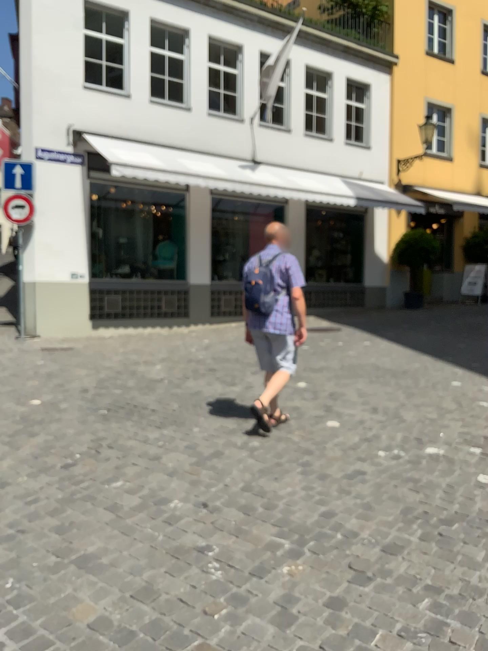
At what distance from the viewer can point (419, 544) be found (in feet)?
8.74

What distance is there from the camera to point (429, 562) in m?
2.51

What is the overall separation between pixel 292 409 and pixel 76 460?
198cm

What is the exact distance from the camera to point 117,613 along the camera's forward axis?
2.14 meters

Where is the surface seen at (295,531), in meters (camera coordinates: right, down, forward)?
(0.25, 1.04, 2.75)

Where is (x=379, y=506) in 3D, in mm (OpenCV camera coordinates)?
(744, 1015, 3061)

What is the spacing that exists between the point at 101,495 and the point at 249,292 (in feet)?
6.10

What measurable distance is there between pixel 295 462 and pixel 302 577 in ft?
4.34

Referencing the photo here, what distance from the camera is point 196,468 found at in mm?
3570

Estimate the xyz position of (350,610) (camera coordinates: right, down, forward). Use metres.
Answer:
(0.41, 1.12, 2.15)

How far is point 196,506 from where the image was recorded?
9.93ft

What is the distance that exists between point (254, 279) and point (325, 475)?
155 cm

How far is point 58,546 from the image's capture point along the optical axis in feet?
8.59

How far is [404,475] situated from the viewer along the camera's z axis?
3508mm

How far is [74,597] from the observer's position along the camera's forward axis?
2.23 meters

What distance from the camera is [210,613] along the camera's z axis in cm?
214
